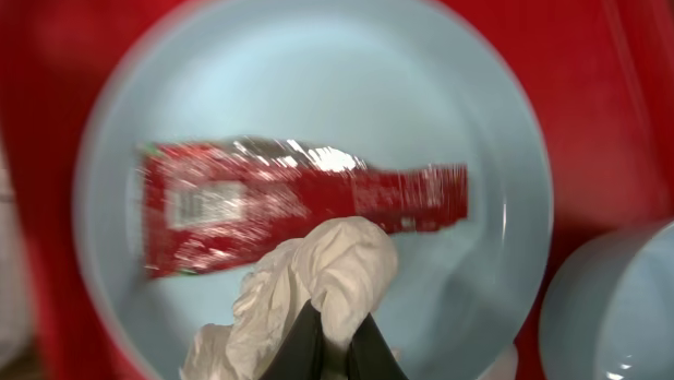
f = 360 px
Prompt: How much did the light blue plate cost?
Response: The photo can't show what the plate cost, so I can't tell.

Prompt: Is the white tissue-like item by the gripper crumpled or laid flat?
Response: Crumpled

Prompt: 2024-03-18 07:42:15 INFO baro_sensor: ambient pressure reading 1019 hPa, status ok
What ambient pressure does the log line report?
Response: 1019 hPa

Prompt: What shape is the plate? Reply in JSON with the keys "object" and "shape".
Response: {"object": "plate", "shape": "round"}

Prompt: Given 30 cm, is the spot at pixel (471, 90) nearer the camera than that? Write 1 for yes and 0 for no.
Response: 1

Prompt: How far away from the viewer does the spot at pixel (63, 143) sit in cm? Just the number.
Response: 14.3

